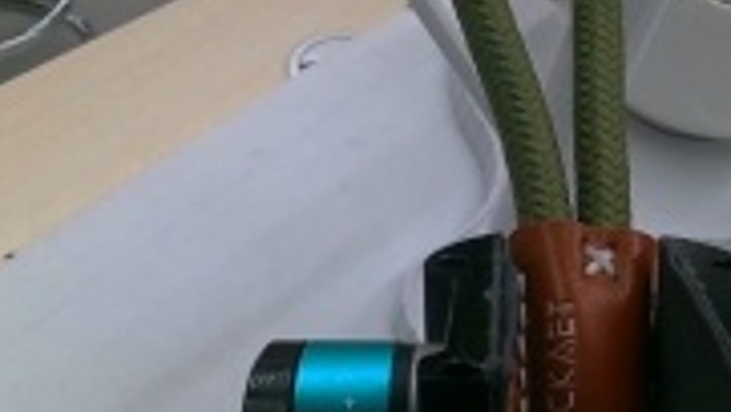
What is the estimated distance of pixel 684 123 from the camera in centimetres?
32.8

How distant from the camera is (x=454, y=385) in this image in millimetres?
75

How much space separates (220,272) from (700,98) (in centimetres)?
18.1

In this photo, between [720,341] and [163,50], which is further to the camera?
[163,50]

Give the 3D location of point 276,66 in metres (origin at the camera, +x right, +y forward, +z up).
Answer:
(-0.036, 0.393, 0.059)

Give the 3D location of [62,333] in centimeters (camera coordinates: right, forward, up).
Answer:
(-8.9, 27.5, -3.8)

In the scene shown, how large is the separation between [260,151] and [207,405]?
0.10 m

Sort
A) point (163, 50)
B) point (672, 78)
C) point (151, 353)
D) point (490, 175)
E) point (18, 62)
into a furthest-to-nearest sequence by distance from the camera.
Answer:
point (18, 62), point (163, 50), point (490, 175), point (672, 78), point (151, 353)

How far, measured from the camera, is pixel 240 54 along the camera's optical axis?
395mm

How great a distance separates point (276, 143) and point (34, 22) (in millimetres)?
992

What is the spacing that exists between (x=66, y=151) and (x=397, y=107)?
0.12 m

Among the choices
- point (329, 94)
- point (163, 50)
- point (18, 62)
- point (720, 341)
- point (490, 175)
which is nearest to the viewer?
point (720, 341)

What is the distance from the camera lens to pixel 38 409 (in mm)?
258

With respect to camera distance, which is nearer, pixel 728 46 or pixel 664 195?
pixel 728 46

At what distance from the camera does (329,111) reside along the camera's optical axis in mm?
352

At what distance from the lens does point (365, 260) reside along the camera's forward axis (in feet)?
1.00

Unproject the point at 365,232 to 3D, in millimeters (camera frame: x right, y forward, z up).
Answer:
(1, 314, -10)

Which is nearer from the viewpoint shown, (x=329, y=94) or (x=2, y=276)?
(x=2, y=276)

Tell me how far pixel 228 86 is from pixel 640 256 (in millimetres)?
299

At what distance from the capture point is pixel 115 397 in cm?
26.3

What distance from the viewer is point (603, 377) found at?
3.65 inches

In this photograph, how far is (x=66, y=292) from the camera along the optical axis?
0.28m
